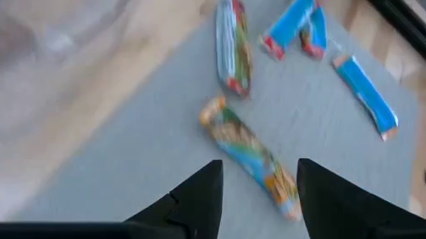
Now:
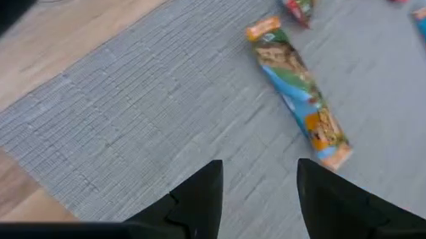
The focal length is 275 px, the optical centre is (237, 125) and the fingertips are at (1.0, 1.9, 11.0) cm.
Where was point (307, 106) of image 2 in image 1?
[264, 170]
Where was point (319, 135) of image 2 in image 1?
[279, 192]
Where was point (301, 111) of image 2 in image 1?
[259, 175]
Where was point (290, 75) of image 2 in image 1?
[244, 146]
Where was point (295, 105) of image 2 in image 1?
[253, 171]
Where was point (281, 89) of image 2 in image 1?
[239, 159]
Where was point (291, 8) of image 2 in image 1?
[233, 86]
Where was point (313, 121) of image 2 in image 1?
[271, 181]
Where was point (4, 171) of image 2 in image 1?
out of view
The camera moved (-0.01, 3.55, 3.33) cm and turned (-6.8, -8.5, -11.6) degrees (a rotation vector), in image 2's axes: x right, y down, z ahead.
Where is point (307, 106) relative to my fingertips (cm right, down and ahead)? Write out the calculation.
Match in image 1: (264, 170)
Lens distortion: small
Corrected for the turn = (264, 170) rotated by (6.8, 8.5, 11.6) degrees = (299, 146)
Disparity in y = 146 − 106 = 40 px
Pixels from centre = 146 − 125 = 21 px
Depth = (focal length × move down − pixels from centre × move ahead) ÷ disparity = (275 × 3.55 − 21 × 3.33) ÷ 40 = (976.25 − 69.93) ÷ 40 = 906.32 ÷ 40 = 22.7 cm
Right of the camera = (x − centre x) × depth ÷ focal length = (307 − 237) × 22.7 ÷ 275 = 5.8 cm
Down from the camera = (y − centre y) × depth ÷ focal length = (106 − 125) × 22.7 ÷ 275 = -1.6 cm
From the fingertips = (right, down, depth) − fingertips = (5.8, -1.6, 22.7) − (1.0, 1.9, 11.0) = (4.8, -3.5, 11.7) cm
Between the fingers? no
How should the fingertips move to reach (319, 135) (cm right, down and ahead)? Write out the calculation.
Match in image 1: (279, 192)
Lens distortion: small
Corrected for the turn = (279, 192) rotated by (6.8, 8.5, 11.6) degrees = (309, 171)
Disparity in y = 171 − 135 = 36 px
Pixels from centre = 171 − 125 = 46 px
Depth = (focal length × move down − pixels from centre × move ahead) ÷ disparity = (275 × 3.55 − 46 × 3.33) ÷ 36 = (976.25 − 153.18) ÷ 36 = 823.07 ÷ 36 = 22.9 cm
Right of the camera = (x − centre x) × depth ÷ focal length = (319 − 237) × 22.9 ÷ 275 = 6.8 cm
Down from the camera = (y − centre y) × depth ÷ focal length = (135 − 125) × 22.9 ÷ 275 = 0.8 cm
From the fingertips = (right, down, depth) − fingertips = (6.8, 0.8, 22.9) − (1.0, 1.9, 11.0) = (5.8, -1.1, 11.9) cm
Between the fingers? no
